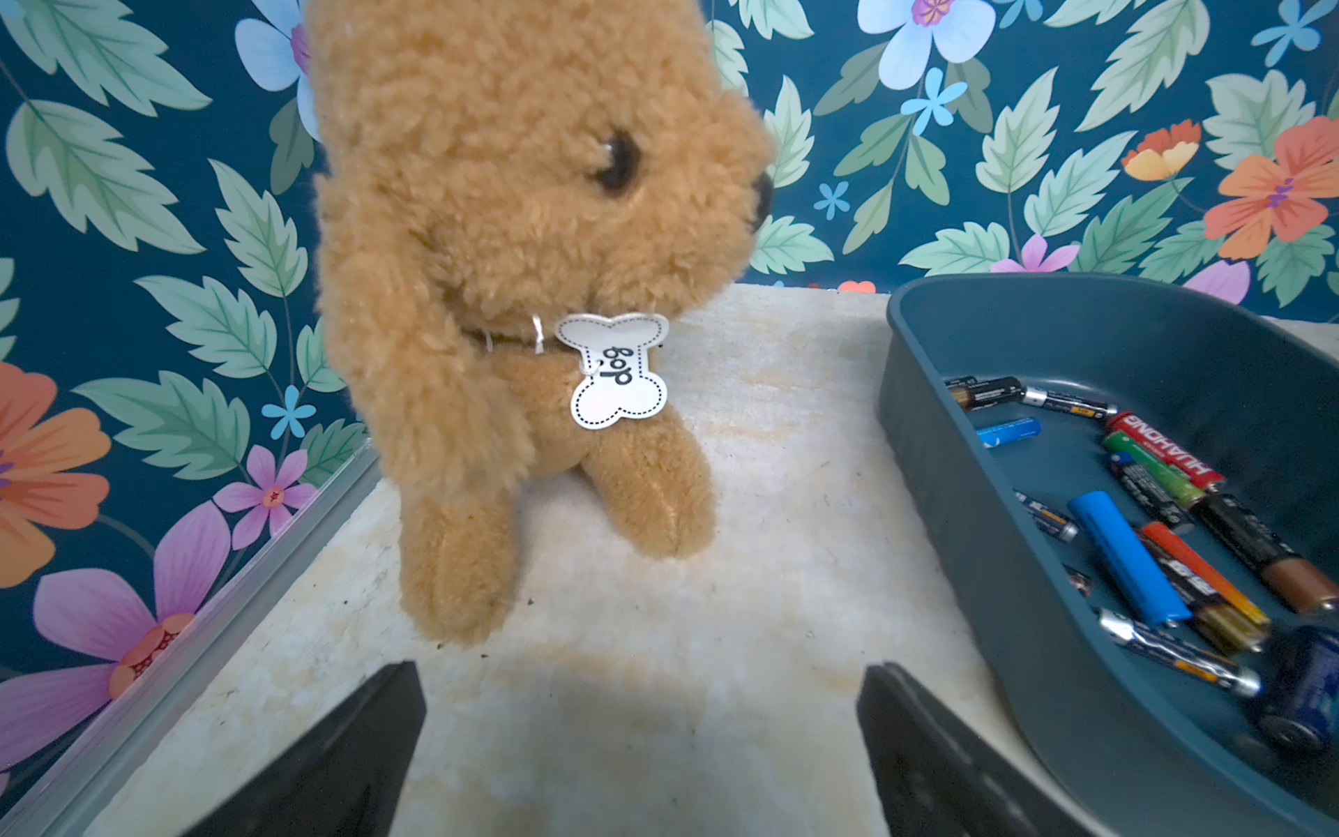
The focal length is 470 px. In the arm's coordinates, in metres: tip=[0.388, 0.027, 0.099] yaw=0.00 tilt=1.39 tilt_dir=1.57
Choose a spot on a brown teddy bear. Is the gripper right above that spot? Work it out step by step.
Brown teddy bear: at (506, 218)
Where the gripper would land: (666, 824)
Error right in the picture ~ -0.038 m
Error up in the picture ~ 0.087 m
Picture right, in the arm's axes = (cos(yaw), sin(yaw)) = (cos(0.00), sin(0.00)) = (1.000, 0.000)
Picture up, in the arm's axes = (-sin(yaw), cos(yaw)) = (0.000, 1.000)
Move = error right * picture right + error up * picture up = -0.038 * (1.000, 0.000) + 0.087 * (0.000, 1.000) = (-0.038, 0.087) m
Target = tip + move = (0.388, 0.027) + (-0.038, 0.087) = (0.350, 0.114) m
Length of the move = sqrt((-0.038)**2 + 0.087**2) = 0.095 m
Lined up (within 0.02 m)? 0.095 >= 0.02, so no
